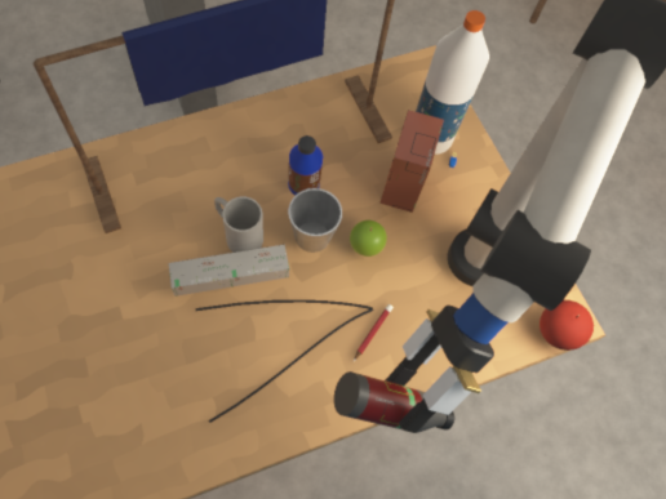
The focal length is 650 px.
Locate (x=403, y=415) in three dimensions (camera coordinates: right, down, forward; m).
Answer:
(0.089, 0.212, 0.829)

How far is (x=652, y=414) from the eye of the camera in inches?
77.82

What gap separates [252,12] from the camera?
0.927m

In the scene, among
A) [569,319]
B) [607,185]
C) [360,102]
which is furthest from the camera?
[607,185]

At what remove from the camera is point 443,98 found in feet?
3.680

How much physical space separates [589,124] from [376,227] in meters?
0.482

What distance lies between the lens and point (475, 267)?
3.730 ft

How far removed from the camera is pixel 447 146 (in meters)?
1.260

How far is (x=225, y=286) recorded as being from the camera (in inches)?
43.87

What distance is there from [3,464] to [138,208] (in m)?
0.477

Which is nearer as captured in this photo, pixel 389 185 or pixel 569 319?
pixel 569 319

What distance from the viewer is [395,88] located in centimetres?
133.1

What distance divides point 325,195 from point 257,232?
134 millimetres

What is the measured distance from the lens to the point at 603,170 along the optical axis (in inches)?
28.00

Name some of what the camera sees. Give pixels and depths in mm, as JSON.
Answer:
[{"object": "cup", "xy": [314, 218], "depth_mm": 1176}, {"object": "mug", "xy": [242, 218], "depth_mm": 1152}, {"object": "bottle", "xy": [454, 76], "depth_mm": 1068}, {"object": "box", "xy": [229, 270], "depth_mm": 1091}]

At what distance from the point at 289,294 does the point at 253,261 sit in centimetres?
8.7

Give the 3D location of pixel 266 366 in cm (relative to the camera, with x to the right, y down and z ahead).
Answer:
(-11.0, 19.4, 106.8)

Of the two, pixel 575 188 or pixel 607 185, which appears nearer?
pixel 575 188
